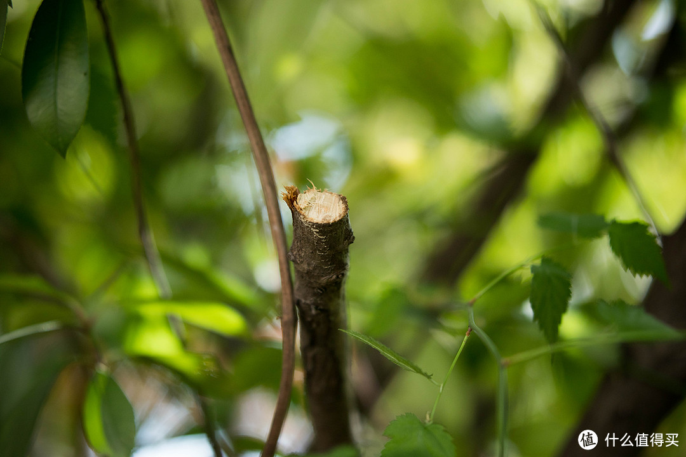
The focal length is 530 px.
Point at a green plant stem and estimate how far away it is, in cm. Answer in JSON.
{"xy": [448, 374], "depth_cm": 18.8}
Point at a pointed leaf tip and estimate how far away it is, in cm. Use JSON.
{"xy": [388, 353], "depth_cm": 19.4}
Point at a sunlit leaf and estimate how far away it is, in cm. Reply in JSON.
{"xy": [199, 315], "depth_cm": 33.3}
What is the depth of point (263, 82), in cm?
38.5
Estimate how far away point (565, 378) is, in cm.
42.5
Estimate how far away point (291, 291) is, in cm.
22.9
